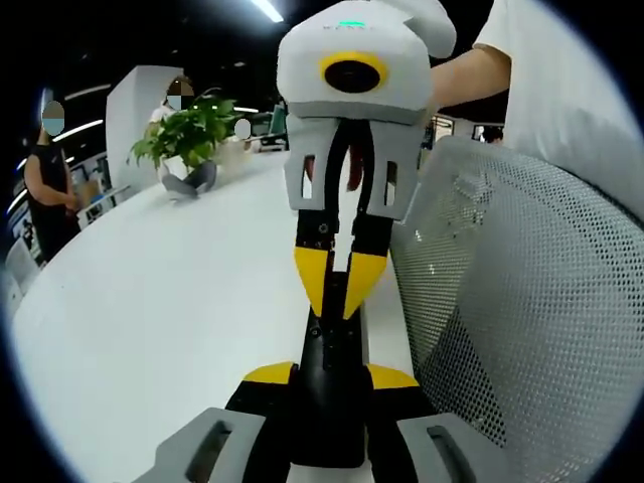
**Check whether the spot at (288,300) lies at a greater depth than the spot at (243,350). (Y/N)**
Y

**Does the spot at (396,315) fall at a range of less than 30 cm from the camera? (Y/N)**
Y

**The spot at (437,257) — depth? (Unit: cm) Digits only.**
19.0

